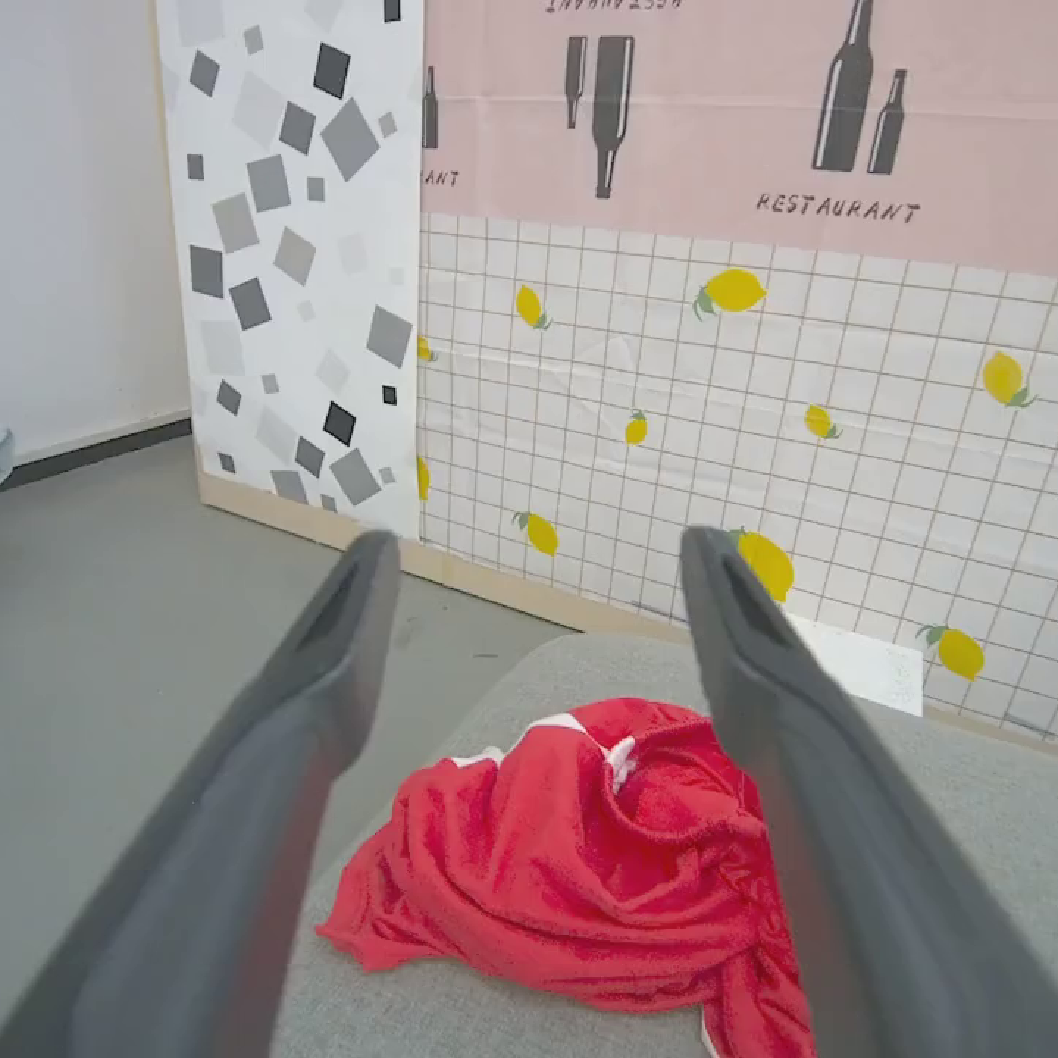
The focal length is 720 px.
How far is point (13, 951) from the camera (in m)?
0.671
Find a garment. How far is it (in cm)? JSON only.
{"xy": [565, 869], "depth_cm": 29.4}
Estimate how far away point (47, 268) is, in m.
1.479
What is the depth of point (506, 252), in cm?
100.6
